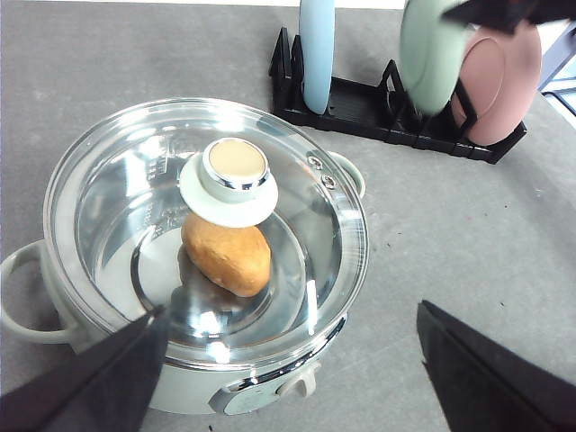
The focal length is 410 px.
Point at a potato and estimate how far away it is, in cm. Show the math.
Pixel: (230, 256)
Edge pixels: (186, 248), (270, 266)
Span in the image = sqrt((270 - 186)**2 + (266 - 248)**2) = 86 px
Physical span ~ 7.5 cm
Depth = focal length * physical span / span in the image = 410 * 7.5 / 86 = 35.8 cm
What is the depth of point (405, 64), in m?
0.601
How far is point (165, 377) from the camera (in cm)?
26.4
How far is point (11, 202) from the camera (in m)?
0.419
